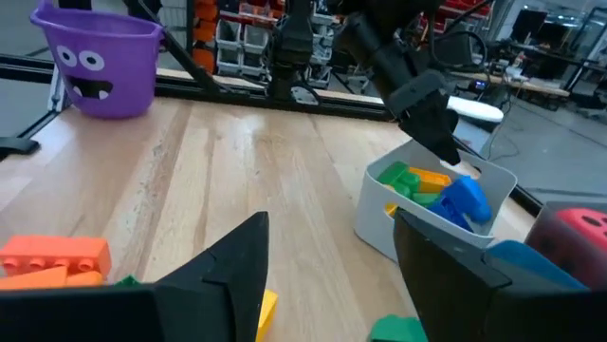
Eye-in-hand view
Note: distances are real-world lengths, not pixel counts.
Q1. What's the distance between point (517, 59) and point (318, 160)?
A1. 423.6 centimeters

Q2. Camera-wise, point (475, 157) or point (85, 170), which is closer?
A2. point (85, 170)

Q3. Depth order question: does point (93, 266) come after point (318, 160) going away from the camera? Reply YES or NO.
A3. NO

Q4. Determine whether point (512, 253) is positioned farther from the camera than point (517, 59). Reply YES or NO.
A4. NO

